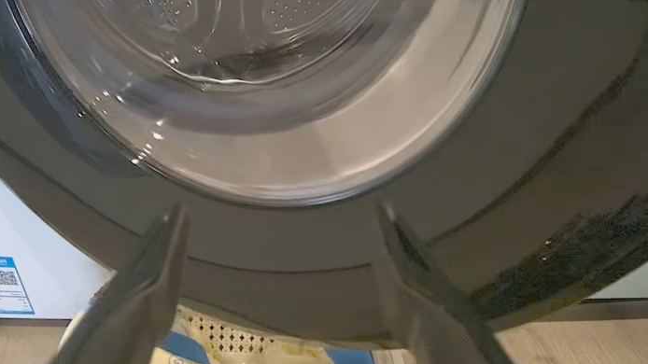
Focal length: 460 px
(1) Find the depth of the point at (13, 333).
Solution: 56.5 centimetres
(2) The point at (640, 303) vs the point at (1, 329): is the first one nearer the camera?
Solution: No
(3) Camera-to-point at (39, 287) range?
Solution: 50.8 centimetres
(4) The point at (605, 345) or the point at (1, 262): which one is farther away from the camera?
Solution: The point at (605, 345)
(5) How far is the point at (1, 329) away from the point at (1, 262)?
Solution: 15.1 centimetres
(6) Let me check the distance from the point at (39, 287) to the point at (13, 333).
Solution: 11.8 centimetres
